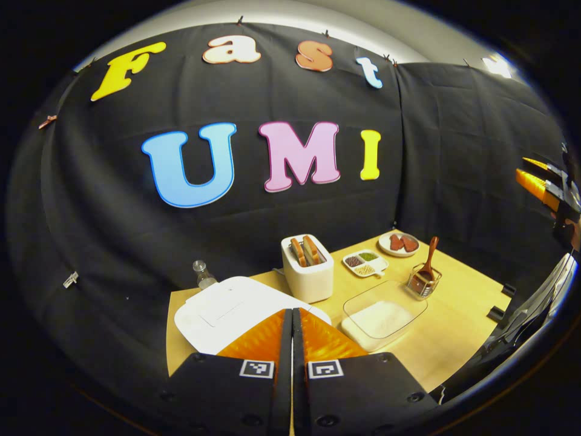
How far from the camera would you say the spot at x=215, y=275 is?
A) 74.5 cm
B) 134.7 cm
A
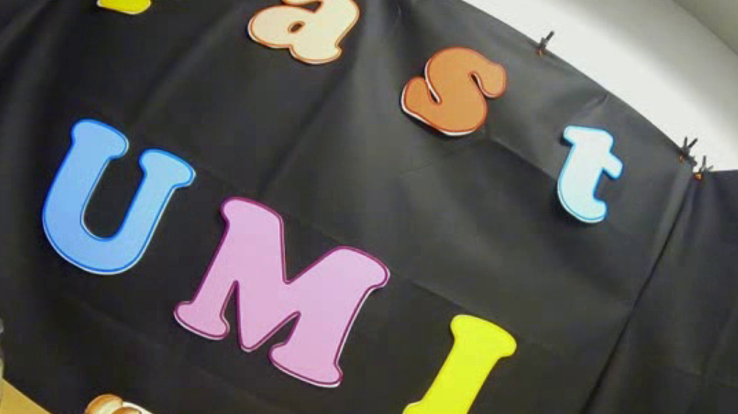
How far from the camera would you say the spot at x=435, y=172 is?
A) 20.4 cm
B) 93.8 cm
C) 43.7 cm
B
